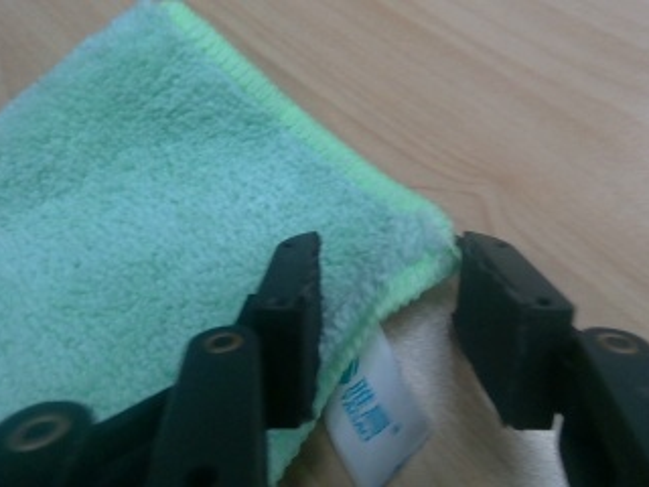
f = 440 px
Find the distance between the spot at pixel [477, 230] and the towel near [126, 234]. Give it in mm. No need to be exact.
89 millimetres
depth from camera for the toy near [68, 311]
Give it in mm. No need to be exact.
Can't see any toy
